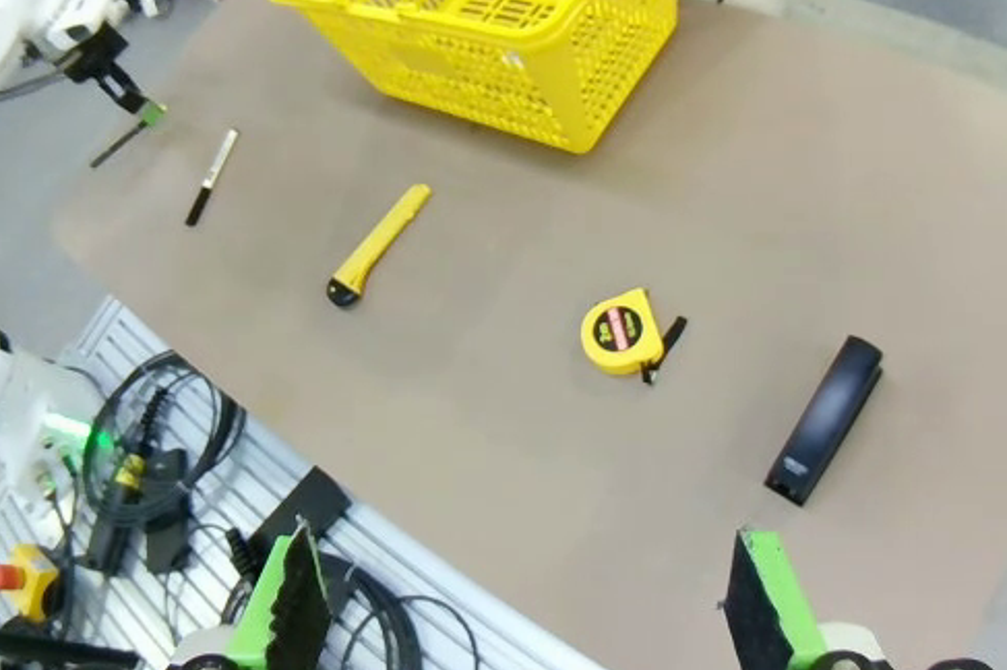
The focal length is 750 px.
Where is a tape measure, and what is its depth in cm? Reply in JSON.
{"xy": [623, 336], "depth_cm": 56.3}
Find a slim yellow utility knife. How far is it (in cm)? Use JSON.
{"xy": [346, 284], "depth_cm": 70.7}
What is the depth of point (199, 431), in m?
0.777
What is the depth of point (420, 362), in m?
0.687
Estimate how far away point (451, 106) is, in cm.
71.8
